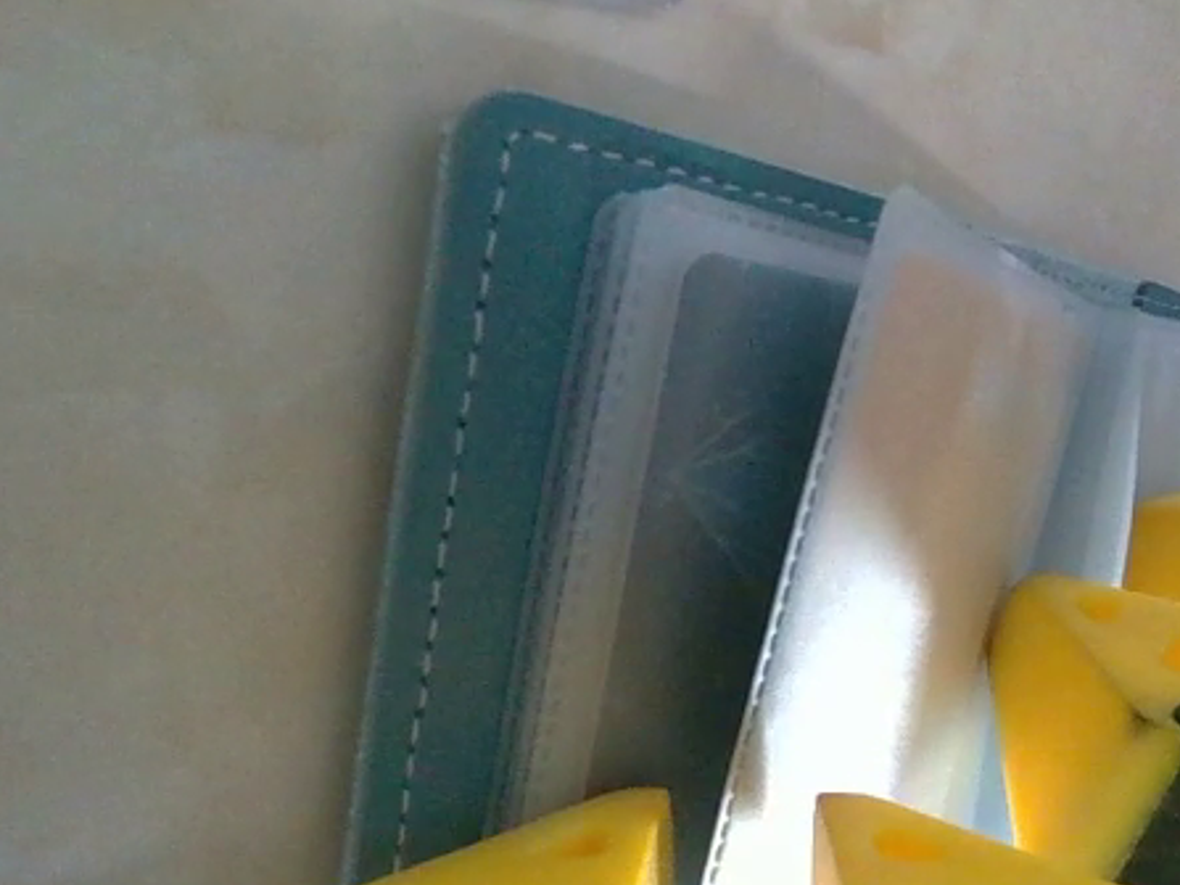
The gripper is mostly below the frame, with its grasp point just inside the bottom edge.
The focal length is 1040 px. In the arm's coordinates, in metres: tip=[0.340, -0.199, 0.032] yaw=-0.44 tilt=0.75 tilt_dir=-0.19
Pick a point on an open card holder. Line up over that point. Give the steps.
Open card holder: pixel (476, 482)
Where the gripper would land: (707, 817)
Error right in the picture ≈ -0.019 m
Error up in the picture ≈ 0.035 m
Picture right, in the arm's axes = (cos(yaw), sin(yaw)) = (cos(-0.44), sin(-0.44)) = (0.905, -0.426)
Picture up, in the arm's axes = (-sin(yaw), cos(yaw)) = (0.426, 0.905)
Move = error right * picture right + error up * picture up = -0.019 * (0.905, -0.426) + 0.035 * (0.426, 0.905) = (-0.002, 0.040) m
Goal = tip + move = (0.340, -0.199) + (-0.002, 0.040) = (0.338, -0.159) m
Distance to move = sqrt((-0.002)^2 + 0.040^2) = 0.040 m
Lined up before moving (within 0.02 m)? 0.040 >= 0.02, so no
